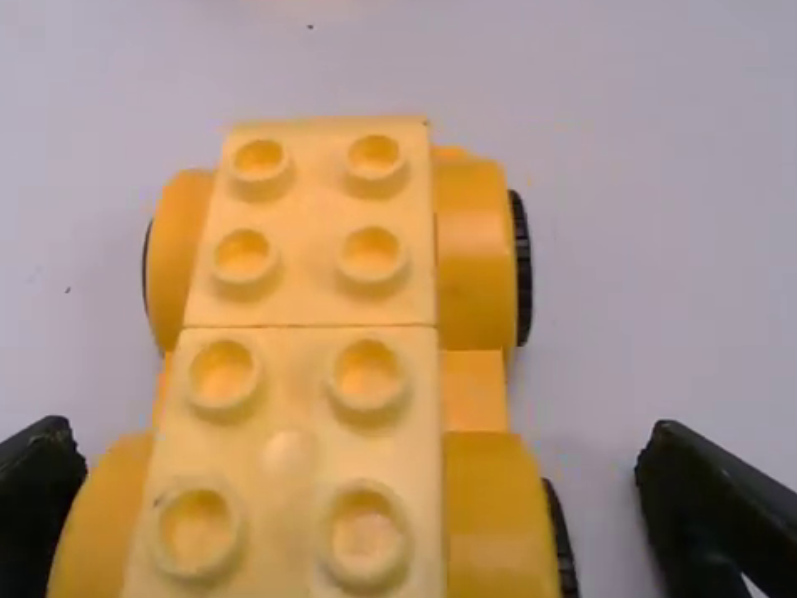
<question>Could you tell me how far to the left or right the rounded yellow block at [501, 540] is from the fingers (mm)?</question>
<answer>15 mm right.</answer>
<question>Tell me how far into the scene the rounded yellow block at [501, 540] sits, measured from the camera. (Unit: mm)</question>
<answer>Approximately 69 mm.</answer>
